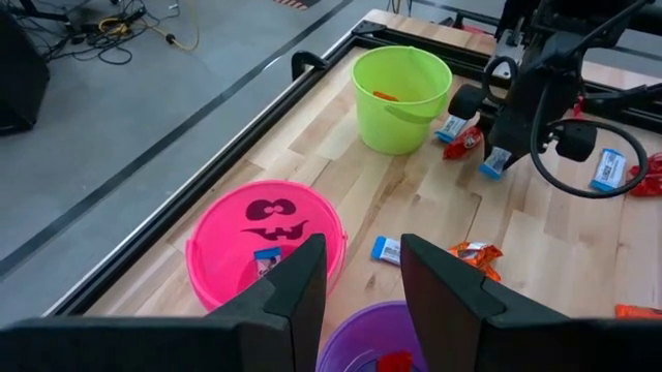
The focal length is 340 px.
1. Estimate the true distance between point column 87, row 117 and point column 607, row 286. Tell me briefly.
Best guess: 242 cm.
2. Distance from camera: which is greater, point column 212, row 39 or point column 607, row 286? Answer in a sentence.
Point column 212, row 39 sits farther back.
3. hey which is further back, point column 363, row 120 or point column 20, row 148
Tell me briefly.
Point column 20, row 148, I'd say.
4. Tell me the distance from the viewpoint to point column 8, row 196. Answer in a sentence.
It's about 160 cm away.
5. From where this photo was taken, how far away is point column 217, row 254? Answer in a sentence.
The camera is 36 cm from point column 217, row 254.
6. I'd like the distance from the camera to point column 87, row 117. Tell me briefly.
About 195 cm from the camera.
